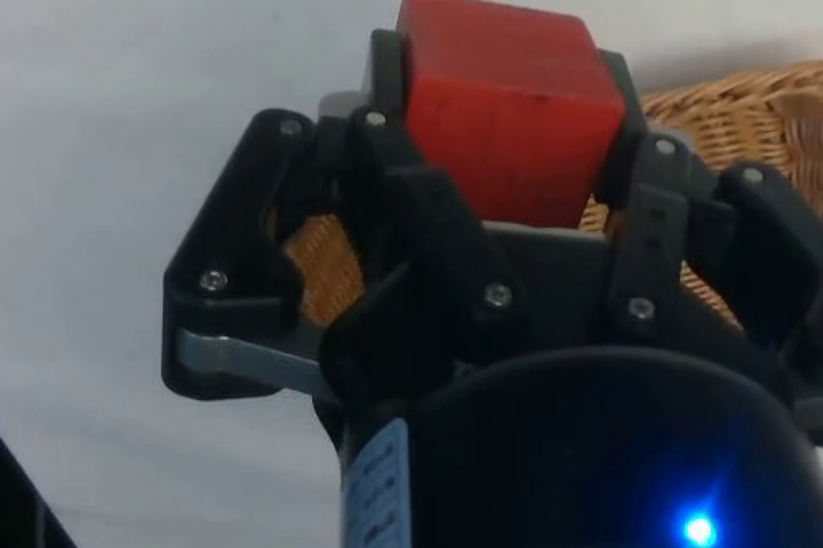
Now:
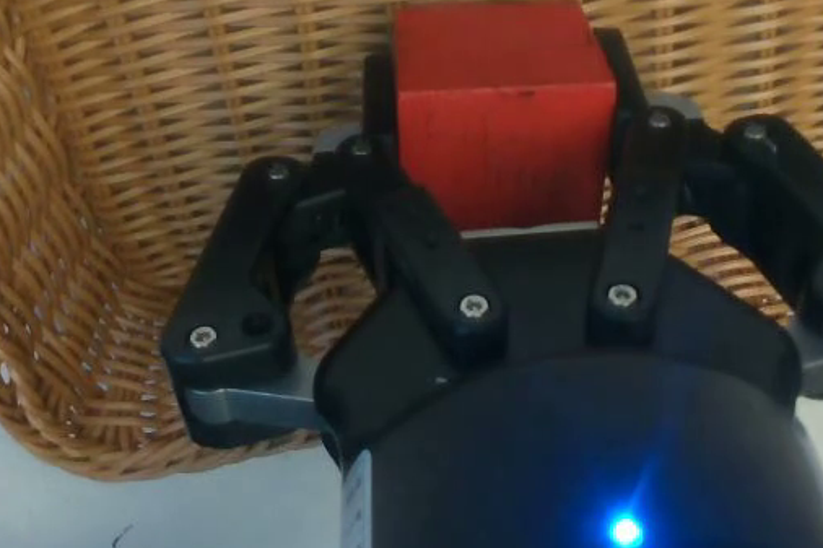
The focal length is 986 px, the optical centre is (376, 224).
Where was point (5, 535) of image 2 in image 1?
[298, 478]
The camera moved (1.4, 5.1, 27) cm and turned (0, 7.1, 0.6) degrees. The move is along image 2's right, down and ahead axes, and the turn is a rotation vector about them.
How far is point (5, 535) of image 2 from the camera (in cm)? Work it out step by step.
Same point in image 1: (298, 478)
Lens distortion: small
Without the rotation = (298, 478) rotated by (0, -7.1, -0.6) degrees = (176, 484)
Parallax in x = 176 - 5 = 171 px
Pixels from centre = 176 - 376 = -200 px
Depth = (focal length · move right - pixels from centre · move ahead) / parallax = (986 · 1.4 - (-200) · 27) / 171 = (1380.4 - (-5400)) / 171 = 6780.4 / 171 = 39.7 cm
